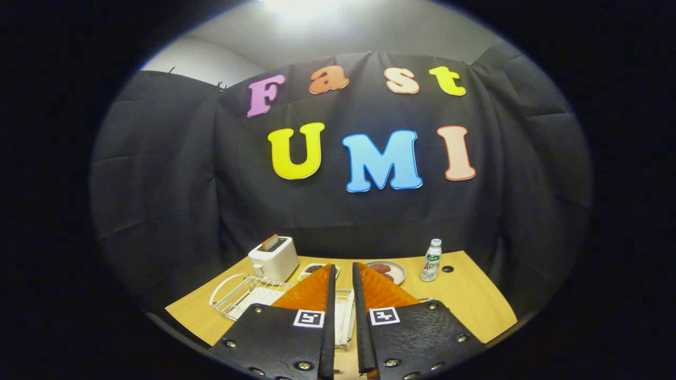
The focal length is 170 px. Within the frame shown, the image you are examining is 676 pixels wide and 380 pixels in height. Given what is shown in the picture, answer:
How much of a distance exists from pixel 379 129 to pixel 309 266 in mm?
782

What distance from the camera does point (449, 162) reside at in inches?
27.26

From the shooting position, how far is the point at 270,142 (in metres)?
0.817

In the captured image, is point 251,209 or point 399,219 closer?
point 399,219

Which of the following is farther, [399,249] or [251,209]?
[251,209]

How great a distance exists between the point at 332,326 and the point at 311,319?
1.1 cm

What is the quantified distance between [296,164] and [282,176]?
0.310 feet

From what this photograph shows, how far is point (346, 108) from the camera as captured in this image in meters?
0.748

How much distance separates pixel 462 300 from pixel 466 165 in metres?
0.675

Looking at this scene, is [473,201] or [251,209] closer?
[473,201]

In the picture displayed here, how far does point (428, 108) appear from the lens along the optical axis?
2.216 ft

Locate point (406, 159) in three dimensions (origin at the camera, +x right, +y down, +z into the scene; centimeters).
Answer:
(28.5, -19.8, 73.4)

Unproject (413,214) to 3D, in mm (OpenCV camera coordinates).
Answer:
(323, 90, 755)

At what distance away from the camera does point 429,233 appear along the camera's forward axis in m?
0.749

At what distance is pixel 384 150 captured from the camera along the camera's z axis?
0.746m

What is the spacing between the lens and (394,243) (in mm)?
781

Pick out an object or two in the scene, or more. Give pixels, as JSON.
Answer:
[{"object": "table", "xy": [470, 301]}]

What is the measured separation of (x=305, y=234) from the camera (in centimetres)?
84.1
